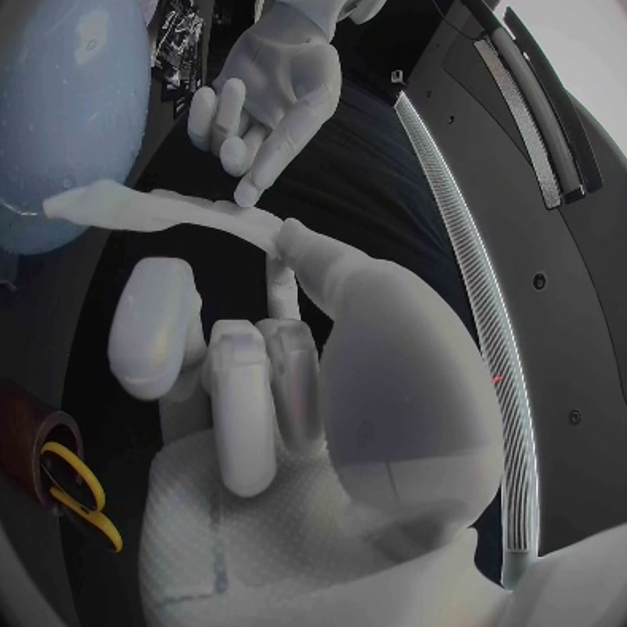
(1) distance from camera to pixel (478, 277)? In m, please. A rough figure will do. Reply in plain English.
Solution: In camera coordinates, pixel (478, 277) has a depth of 1.26 m.
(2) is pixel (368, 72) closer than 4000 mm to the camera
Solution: yes
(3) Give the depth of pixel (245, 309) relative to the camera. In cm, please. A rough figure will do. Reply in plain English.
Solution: From the lens, pixel (245, 309) is about 64 cm away.
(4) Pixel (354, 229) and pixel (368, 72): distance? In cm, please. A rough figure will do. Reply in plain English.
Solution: The segment joining pixel (354, 229) and pixel (368, 72) has a length of 244 cm.
